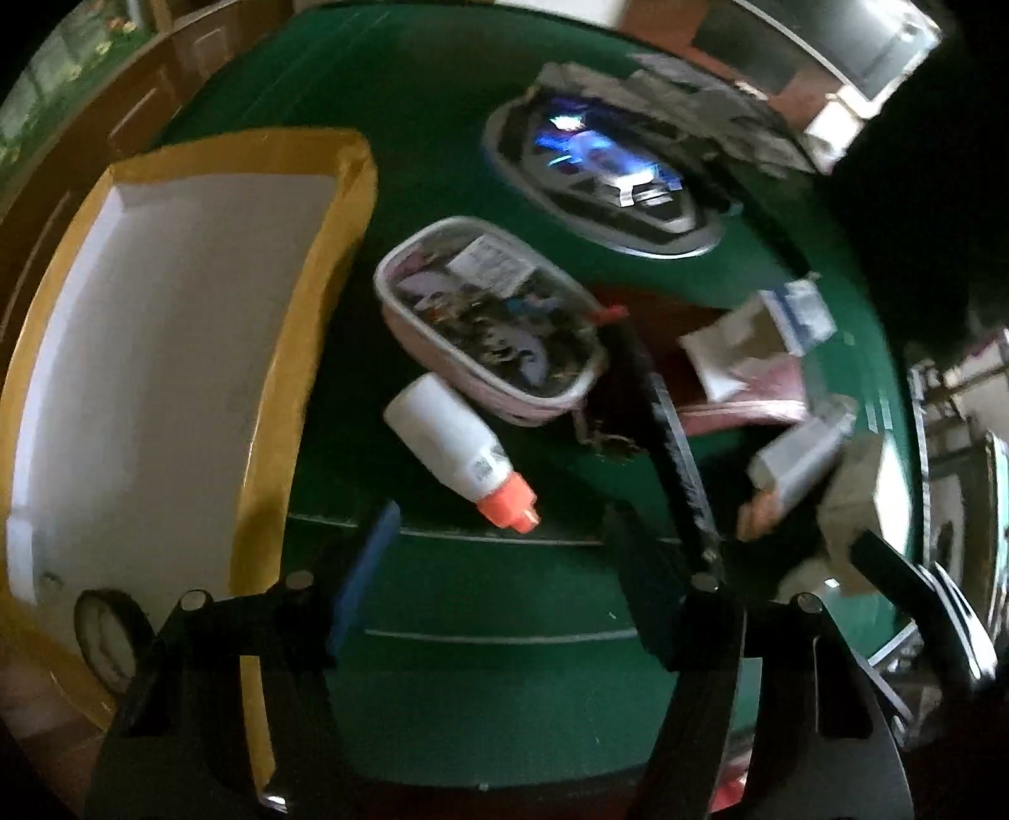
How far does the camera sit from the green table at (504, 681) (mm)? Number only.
143

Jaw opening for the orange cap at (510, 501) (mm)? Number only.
19

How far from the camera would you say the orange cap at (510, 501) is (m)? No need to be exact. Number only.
0.14

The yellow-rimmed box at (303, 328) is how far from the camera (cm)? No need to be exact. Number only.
14

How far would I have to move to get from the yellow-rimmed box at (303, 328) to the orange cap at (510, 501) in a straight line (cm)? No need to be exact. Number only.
10

